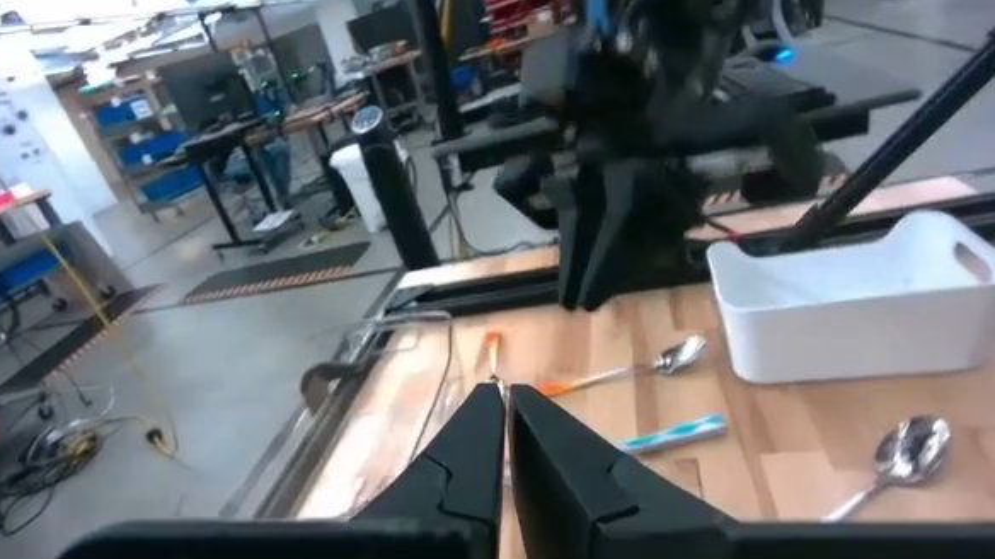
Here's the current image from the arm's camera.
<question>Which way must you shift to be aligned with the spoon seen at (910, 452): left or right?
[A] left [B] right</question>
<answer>[B]</answer>
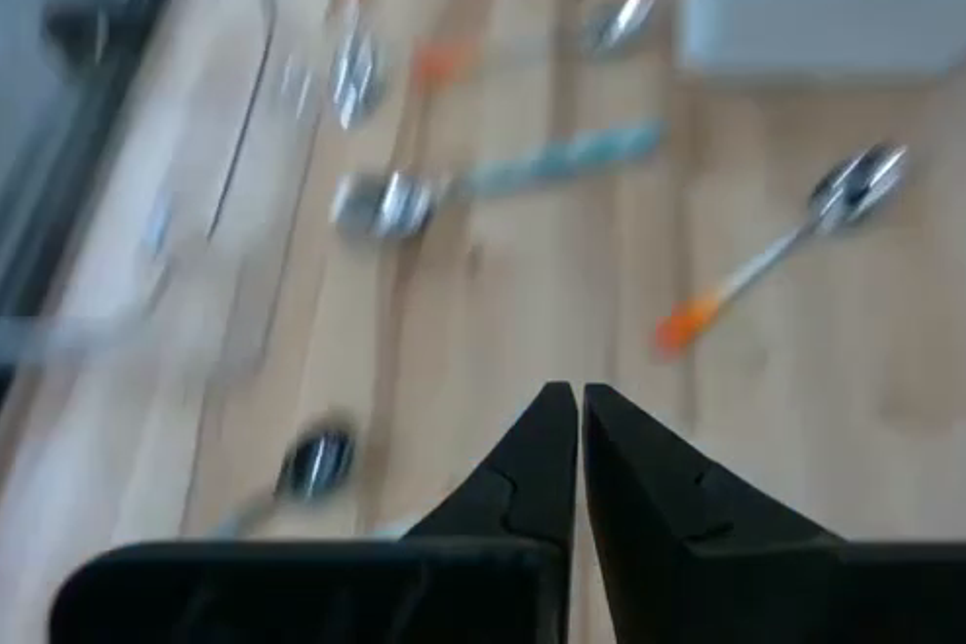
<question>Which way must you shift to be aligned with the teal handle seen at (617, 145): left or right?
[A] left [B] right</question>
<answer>[B]</answer>
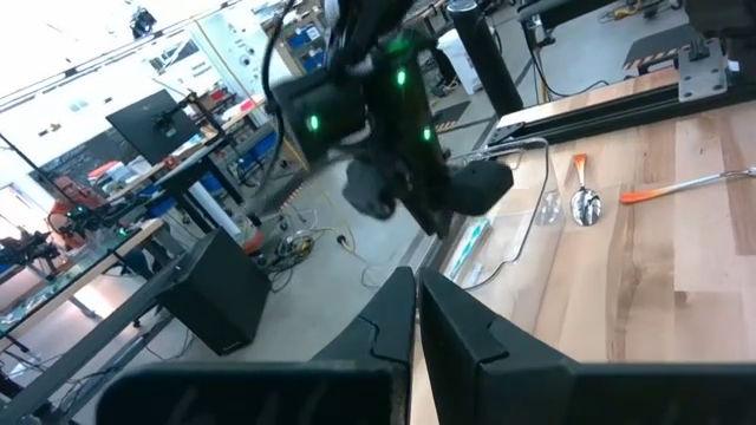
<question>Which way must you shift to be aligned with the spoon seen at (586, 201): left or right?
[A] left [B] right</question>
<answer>[B]</answer>
